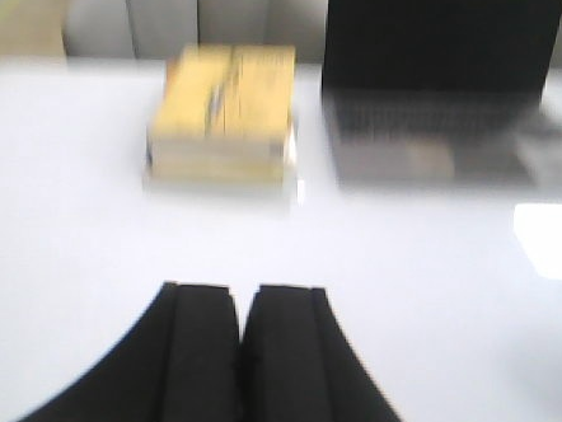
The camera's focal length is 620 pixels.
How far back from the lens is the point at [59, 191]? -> The point at [59, 191] sits about 64.6 cm away.
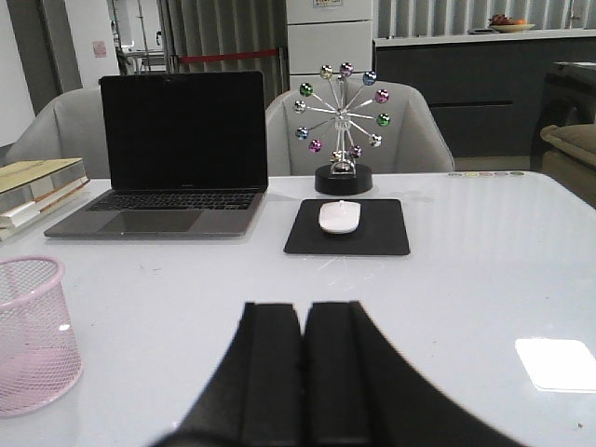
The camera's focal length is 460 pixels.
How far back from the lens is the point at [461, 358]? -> The point at [461, 358] sits about 39.6 cm away.
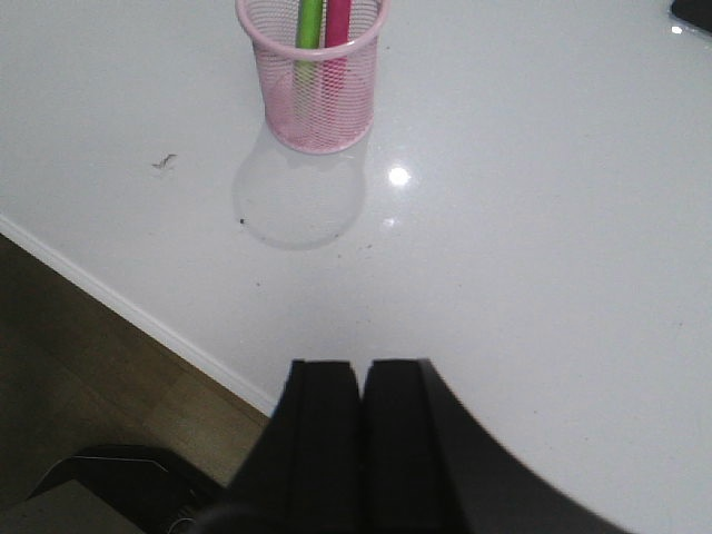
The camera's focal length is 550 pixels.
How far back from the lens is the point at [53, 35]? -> The point at [53, 35] sits about 44.0 cm away.
